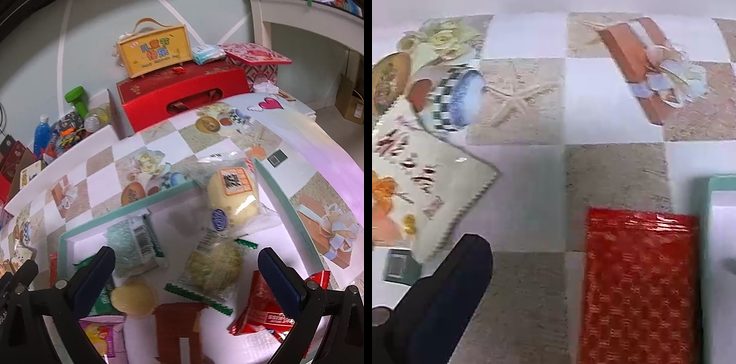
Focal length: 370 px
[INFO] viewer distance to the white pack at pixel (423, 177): 202 mm
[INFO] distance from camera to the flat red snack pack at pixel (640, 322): 164 mm
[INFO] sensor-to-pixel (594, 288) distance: 177 mm
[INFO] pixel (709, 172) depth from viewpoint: 211 mm
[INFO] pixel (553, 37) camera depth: 261 mm
